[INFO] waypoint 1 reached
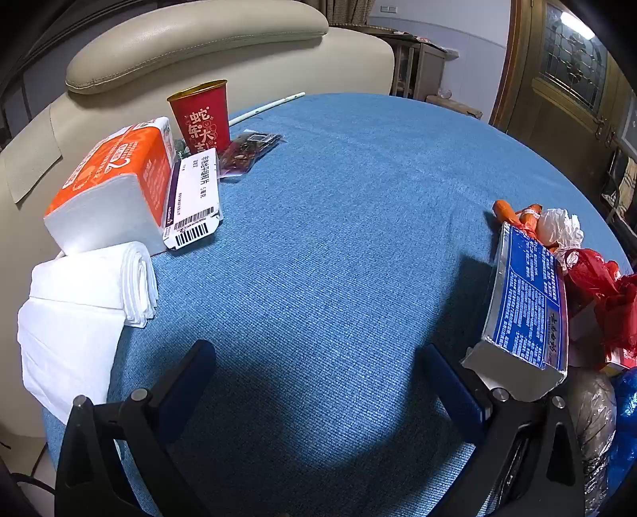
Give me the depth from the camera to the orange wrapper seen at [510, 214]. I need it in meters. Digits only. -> 0.157
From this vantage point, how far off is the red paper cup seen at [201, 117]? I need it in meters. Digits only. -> 0.209
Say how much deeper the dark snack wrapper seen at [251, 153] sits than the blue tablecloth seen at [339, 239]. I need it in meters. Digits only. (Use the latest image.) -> 0.066
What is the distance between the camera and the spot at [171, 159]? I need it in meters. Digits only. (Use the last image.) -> 0.192
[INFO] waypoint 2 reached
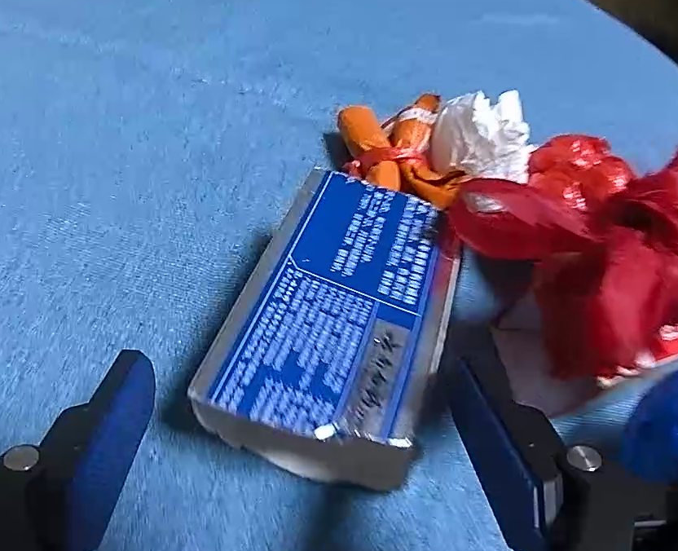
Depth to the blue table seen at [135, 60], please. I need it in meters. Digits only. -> 0.255
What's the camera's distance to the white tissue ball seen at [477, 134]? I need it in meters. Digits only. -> 0.192
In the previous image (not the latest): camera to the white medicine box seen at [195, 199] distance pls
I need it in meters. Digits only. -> 0.167
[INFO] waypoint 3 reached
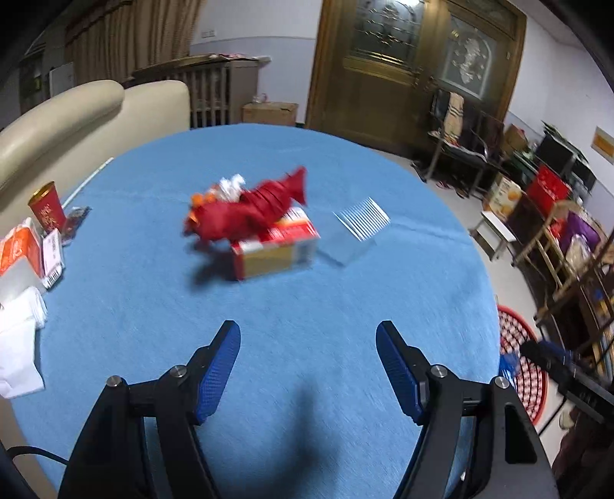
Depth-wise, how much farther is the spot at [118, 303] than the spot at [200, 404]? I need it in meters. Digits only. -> 0.135
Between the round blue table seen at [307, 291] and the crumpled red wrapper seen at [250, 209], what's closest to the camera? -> crumpled red wrapper
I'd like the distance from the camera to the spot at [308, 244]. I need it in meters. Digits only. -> 0.232
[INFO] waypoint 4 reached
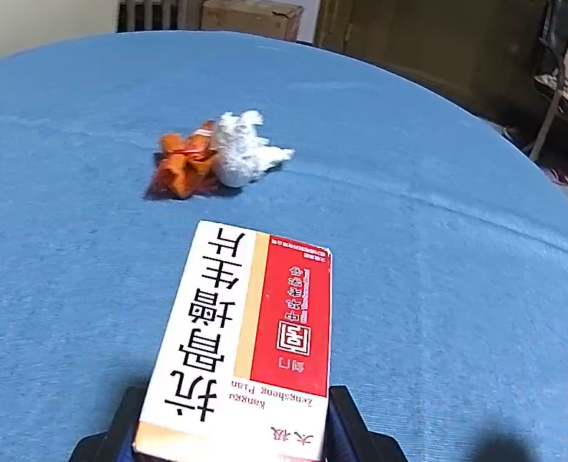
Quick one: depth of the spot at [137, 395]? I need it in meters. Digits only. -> 0.100
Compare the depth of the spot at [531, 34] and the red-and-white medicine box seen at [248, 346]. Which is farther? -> spot at [531, 34]
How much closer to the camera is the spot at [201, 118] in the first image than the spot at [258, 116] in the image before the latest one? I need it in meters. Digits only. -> 1.642
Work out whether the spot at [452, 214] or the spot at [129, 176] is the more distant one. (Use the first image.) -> spot at [452, 214]
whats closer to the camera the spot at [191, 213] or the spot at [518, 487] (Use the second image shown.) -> spot at [518, 487]
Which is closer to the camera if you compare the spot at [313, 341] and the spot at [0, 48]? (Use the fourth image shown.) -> spot at [313, 341]
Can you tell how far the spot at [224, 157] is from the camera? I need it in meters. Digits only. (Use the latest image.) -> 0.311
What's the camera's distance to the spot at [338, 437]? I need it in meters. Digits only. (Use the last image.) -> 0.097
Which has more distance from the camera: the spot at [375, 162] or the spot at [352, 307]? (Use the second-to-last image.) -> spot at [375, 162]
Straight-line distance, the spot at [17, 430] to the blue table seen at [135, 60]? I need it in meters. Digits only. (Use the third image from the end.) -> 0.215
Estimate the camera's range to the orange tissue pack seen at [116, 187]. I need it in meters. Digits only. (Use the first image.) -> 0.108
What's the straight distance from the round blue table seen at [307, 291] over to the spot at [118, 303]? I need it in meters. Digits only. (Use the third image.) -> 0.212
